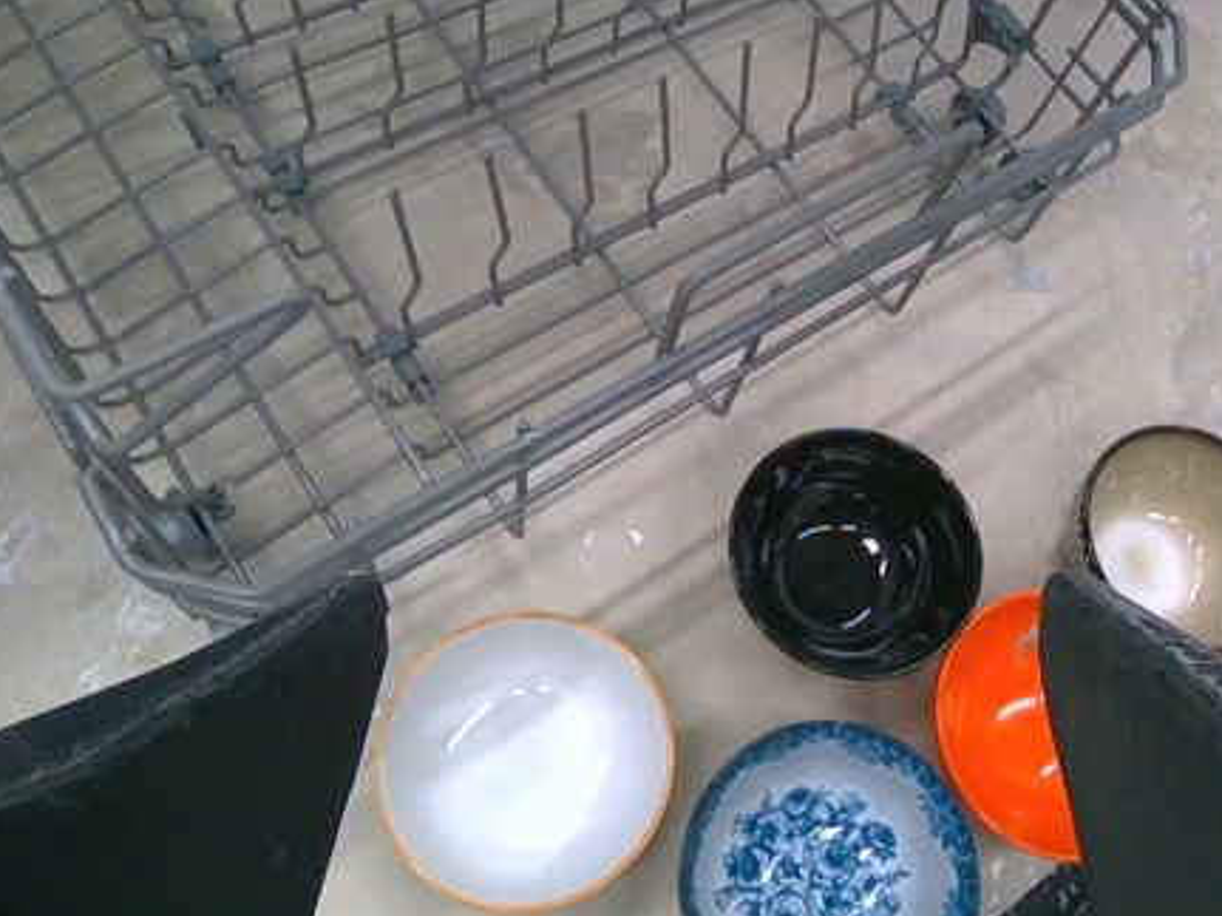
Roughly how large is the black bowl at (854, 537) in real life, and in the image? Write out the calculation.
Physical size ~ 11.1 cm
Edges: (763, 461), (945, 644)
Size in the image = sqrt((945 - 763)**2 + (644 - 461)**2) = 258 px
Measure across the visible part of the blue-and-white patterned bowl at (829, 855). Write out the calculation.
Physical size ~ 11.7 cm
Edges: (681, 887), (976, 887)
Size in the image = 976 - 681 = 295 px
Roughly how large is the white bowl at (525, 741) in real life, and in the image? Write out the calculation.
Physical size ~ 11.1 cm
Edges: (525, 613), (525, 908)
Size in the image = 908 - 613 = 295 px
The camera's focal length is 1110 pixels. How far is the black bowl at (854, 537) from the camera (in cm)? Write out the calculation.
Distance = focal length * physical size / size in the image = 1110 * 11.1 / 258 = 47.8 cm
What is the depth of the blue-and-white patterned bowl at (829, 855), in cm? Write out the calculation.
Distance = focal length * physical size / size in the image = 1110 * 11.7 / 295 = 44.0 cm
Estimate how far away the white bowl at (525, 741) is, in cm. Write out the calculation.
Distance = focal length * physical size / size in the image = 1110 * 11.1 / 295 = 41.8 cm
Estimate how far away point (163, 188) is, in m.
0.54
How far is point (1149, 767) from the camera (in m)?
0.11
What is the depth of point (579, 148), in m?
0.60
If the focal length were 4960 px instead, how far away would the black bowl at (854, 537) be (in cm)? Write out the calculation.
Distance = focal length * physical size / size in the image = 4960 * 11.1 / 258 = 213.4 cm
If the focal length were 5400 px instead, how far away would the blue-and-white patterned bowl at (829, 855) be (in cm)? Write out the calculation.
Distance = focal length * physical size / size in the image = 5400 * 11.7 / 295 = 214.2 cm
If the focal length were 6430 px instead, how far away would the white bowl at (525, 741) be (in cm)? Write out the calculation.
Distance = focal length * physical size / size in the image = 6430 * 11.1 / 295 = 241.9 cm
